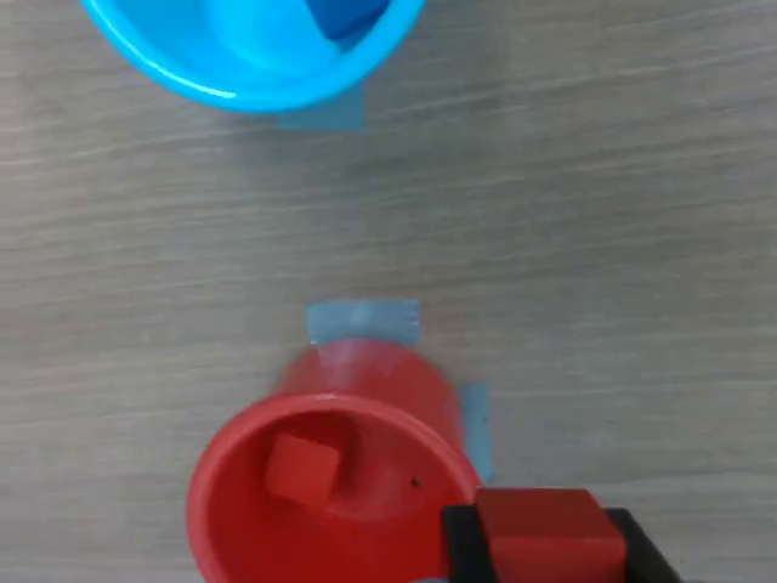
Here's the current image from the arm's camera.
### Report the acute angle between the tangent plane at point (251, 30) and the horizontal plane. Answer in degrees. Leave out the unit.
6

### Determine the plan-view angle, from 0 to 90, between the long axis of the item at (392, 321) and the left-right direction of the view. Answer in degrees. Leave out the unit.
2

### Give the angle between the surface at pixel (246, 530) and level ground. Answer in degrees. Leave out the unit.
87

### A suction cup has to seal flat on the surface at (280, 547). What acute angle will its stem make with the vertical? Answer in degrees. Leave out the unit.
88

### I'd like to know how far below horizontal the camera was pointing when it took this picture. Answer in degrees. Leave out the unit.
73

